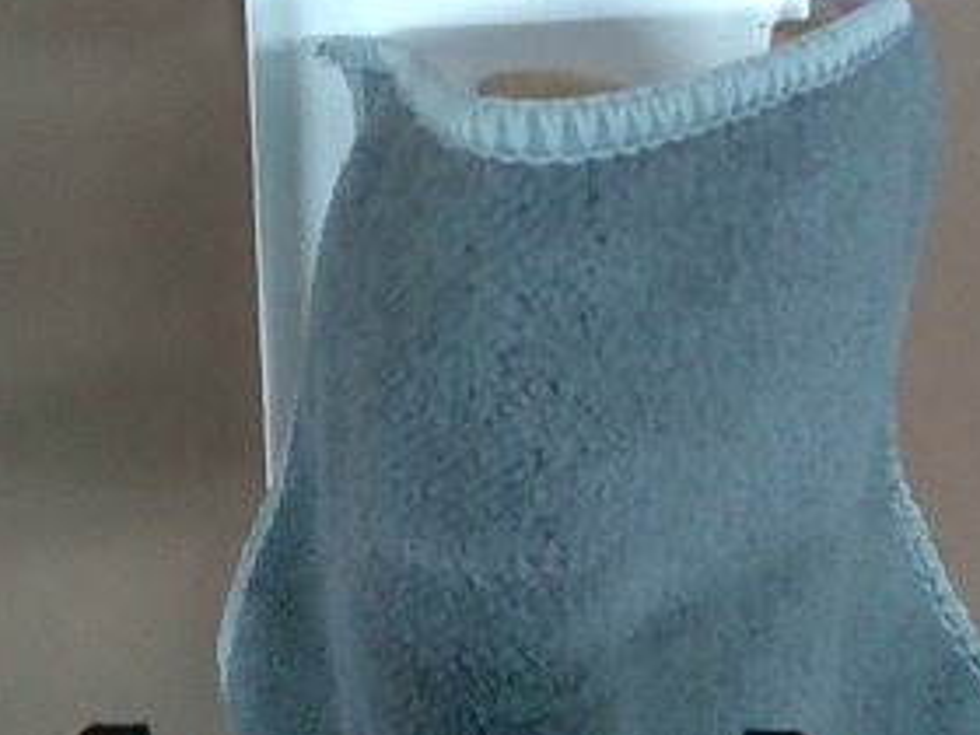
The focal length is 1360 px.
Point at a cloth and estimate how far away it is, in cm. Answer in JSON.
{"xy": [586, 533], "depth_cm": 14.6}
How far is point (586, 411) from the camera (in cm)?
14.2
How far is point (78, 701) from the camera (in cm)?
29.4
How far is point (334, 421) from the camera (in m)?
0.163
